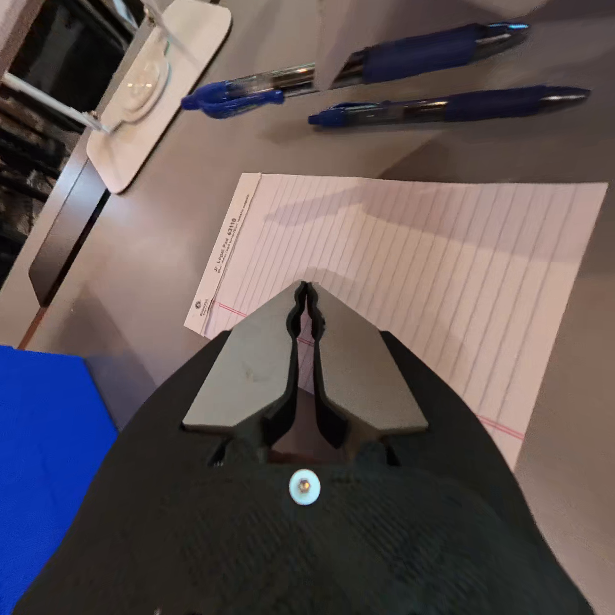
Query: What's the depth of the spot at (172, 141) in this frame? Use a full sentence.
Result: Looking through the camera, the spot at (172, 141) is about 267 mm away.
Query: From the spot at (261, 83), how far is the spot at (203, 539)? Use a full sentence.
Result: The actual distance between the spot at (261, 83) and the spot at (203, 539) is close to 154 mm.
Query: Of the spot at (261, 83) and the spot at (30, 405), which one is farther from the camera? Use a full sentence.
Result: In this photo, of the spot at (30, 405) and the spot at (261, 83), the more distant one is the spot at (30, 405).
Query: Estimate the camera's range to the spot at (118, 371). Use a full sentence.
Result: The spot at (118, 371) lies at roughly 232 mm from the camera.
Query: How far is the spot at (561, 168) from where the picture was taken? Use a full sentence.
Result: The spot at (561, 168) lies at roughly 113 mm from the camera.
